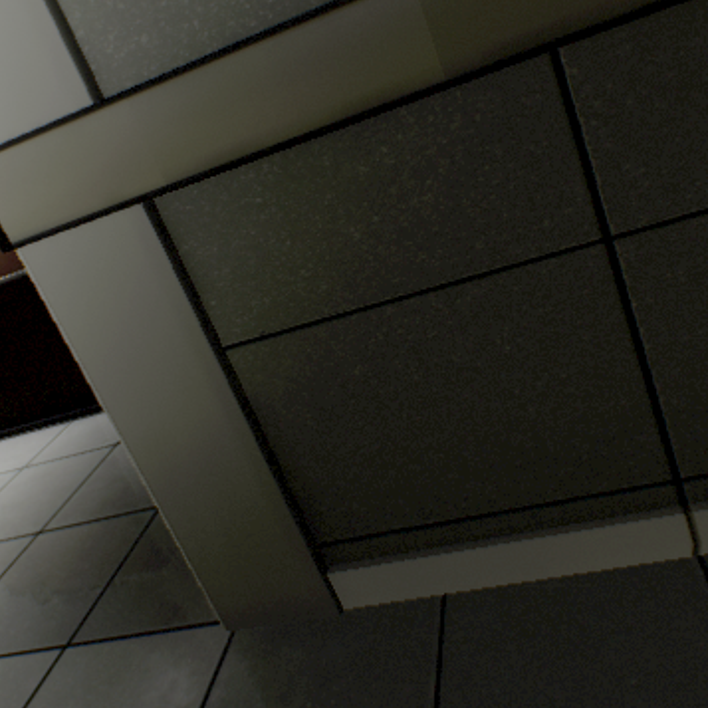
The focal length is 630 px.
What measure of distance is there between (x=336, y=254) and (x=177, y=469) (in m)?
0.58

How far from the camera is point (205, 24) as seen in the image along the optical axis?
97cm

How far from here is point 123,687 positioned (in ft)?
5.11

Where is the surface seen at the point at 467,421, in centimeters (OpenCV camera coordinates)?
(22, 12, 123)

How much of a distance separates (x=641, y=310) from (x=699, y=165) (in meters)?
0.25

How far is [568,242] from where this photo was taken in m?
1.03

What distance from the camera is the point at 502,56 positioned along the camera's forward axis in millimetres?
861

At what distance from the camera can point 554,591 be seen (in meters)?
1.31

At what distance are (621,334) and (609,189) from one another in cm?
26

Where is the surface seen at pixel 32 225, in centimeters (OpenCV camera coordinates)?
(-58, -24, 114)

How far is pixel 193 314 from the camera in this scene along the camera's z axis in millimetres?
1194

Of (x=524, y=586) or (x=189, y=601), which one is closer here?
(x=524, y=586)

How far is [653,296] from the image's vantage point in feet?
3.43

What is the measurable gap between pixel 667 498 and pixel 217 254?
3.12 feet

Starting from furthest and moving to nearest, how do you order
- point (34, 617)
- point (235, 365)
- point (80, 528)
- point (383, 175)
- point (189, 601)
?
1. point (80, 528)
2. point (34, 617)
3. point (189, 601)
4. point (235, 365)
5. point (383, 175)

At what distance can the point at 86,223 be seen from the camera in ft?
3.69

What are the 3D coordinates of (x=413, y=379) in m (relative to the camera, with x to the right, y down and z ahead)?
(0.11, 0.04, 1.21)

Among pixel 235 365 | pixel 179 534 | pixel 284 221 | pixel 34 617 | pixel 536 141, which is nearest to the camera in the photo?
pixel 536 141

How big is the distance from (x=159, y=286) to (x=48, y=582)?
1.30m

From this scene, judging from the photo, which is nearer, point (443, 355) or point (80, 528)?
point (443, 355)

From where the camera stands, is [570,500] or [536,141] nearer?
[536,141]

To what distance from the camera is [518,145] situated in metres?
0.97

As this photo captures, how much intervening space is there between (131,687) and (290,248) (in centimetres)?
106
